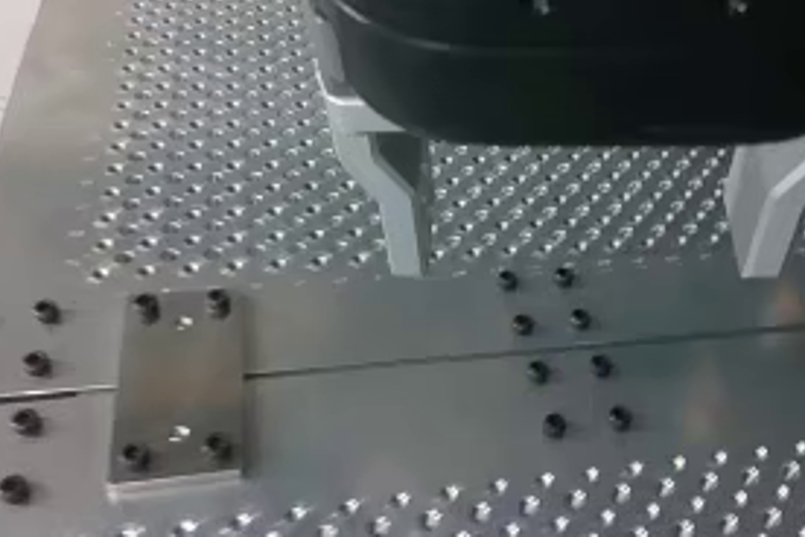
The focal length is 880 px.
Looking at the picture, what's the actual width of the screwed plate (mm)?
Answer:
roughly 49 mm
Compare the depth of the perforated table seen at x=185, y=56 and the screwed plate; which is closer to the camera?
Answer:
the screwed plate
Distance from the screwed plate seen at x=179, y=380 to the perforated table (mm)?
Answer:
roughly 268 mm
